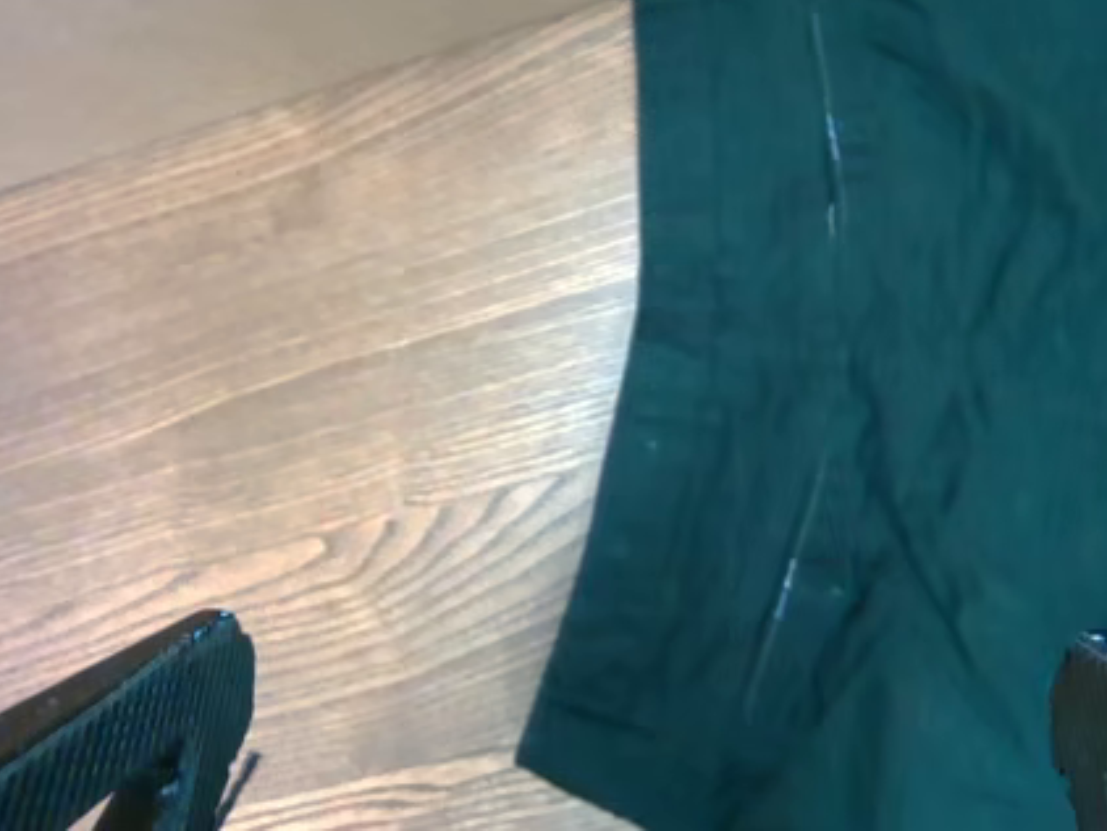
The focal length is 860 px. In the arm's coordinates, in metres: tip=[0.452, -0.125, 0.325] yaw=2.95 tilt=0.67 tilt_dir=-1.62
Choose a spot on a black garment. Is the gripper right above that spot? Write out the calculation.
Black garment: pixel (1061, 386)
Spot straight below the gripper: (731, 570)
Error right in the picture ≈ 0.159 m
Error up in the picture ≈ 0.088 m
Picture right, in the arm's axes = (cos(yaw), sin(yaw)) = (cos(2.95), sin(2.95)) = (-0.982, 0.190)
Picture up, in the arm's axes = (-sin(yaw), cos(yaw)) = (-0.190, -0.982)
Move = error right × picture right + error up × picture up = 0.159 × (-0.982, 0.190) + 0.088 × (-0.190, -0.982) = (-0.173, -0.056) m
New position = tip + move = (0.452, -0.125) + (-0.173, -0.056) = (0.279, -0.181) m
Distance to move = √((-0.173)² + (-0.056)²) = 0.182 m
Lined up (within 0.02 m)? 0.182 ≥ 0.02, so no
